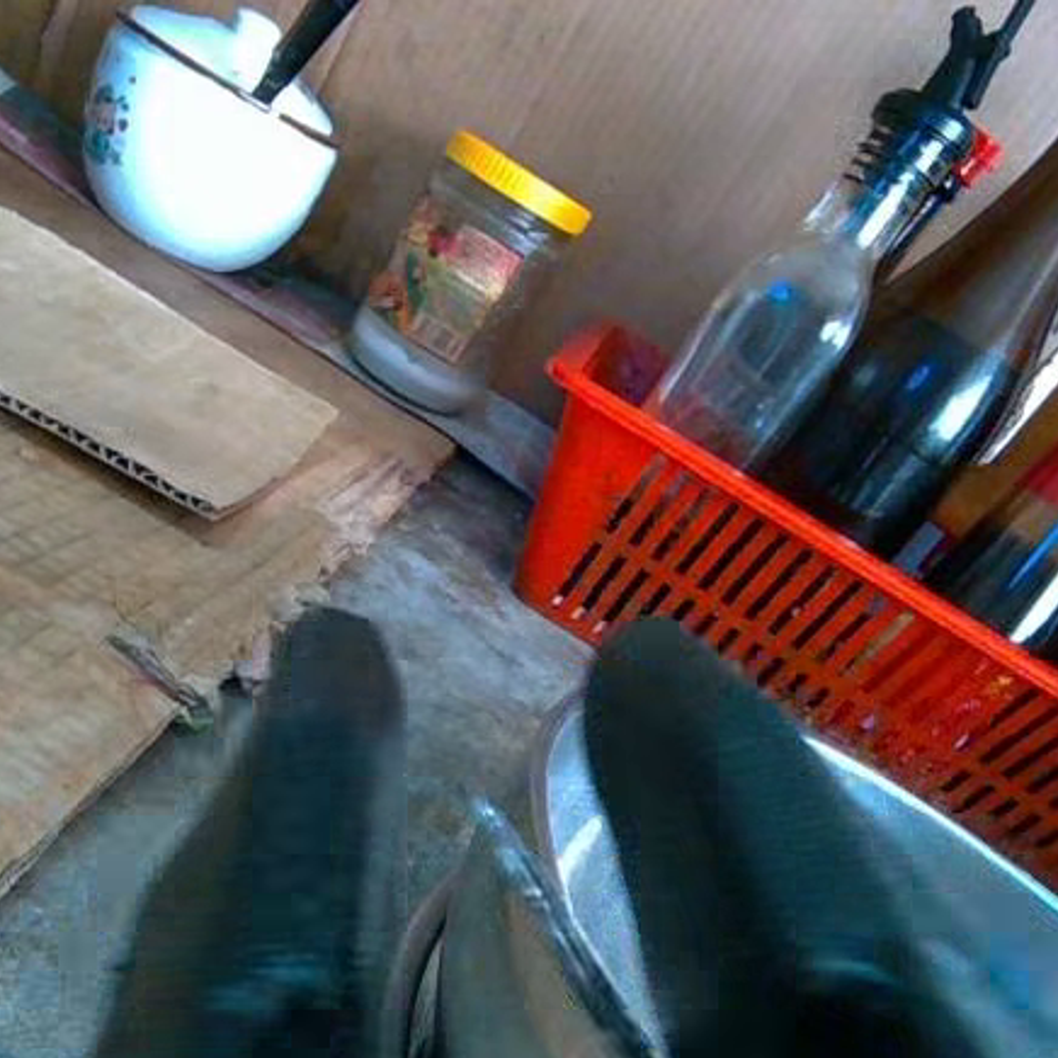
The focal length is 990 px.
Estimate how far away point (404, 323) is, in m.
0.470
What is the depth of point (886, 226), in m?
0.327
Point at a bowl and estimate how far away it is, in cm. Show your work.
Pixel: (217, 175)
Opposite edges: (86, 129), (335, 152)
Size in pixels = sqrt((335 - 86)**2 + (152 - 129)**2) = 250 px
Actual size ~ 11.6 cm
Depth = focal length * actual size / size in pixels = 990 * 11.6 / 250 = 45.9 cm
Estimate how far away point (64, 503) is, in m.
0.241
